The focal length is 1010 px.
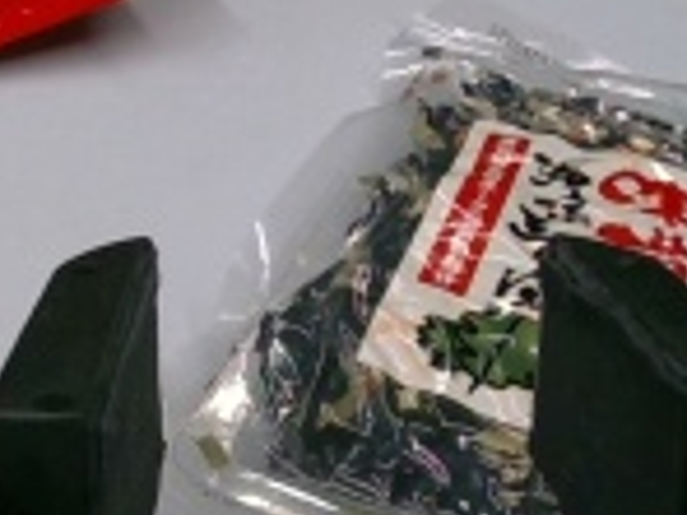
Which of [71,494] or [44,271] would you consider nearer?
[71,494]

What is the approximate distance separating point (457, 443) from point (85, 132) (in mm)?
167

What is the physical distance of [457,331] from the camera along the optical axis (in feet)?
0.835

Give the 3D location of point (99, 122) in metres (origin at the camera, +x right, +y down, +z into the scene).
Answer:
(-0.081, -0.045, 0.329)

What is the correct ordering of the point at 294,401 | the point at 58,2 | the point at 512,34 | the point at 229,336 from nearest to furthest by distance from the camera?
the point at 294,401 < the point at 229,336 < the point at 58,2 < the point at 512,34

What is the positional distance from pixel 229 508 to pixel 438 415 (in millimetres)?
53

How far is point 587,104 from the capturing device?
342 mm

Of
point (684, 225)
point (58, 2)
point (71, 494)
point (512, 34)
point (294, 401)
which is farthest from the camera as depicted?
point (512, 34)

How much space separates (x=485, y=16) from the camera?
1.312 ft

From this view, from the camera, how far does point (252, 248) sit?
0.294 m

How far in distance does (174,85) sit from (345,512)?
0.181 m

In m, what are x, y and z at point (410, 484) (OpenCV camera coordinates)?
(0.014, 0.051, 0.227)

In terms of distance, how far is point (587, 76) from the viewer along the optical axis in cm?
36.1

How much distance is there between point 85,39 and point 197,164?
83 mm

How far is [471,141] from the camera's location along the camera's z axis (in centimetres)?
31.9

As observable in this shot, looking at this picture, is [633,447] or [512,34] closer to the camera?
[633,447]

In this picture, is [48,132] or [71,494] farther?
[48,132]

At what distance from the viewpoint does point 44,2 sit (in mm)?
357

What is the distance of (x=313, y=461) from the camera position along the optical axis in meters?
0.229

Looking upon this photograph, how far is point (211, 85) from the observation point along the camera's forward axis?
35.2 cm

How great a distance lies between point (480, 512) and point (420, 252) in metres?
0.077

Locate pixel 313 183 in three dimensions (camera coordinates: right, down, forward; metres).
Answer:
(-0.010, -0.023, 0.315)

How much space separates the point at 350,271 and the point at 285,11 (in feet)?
0.537
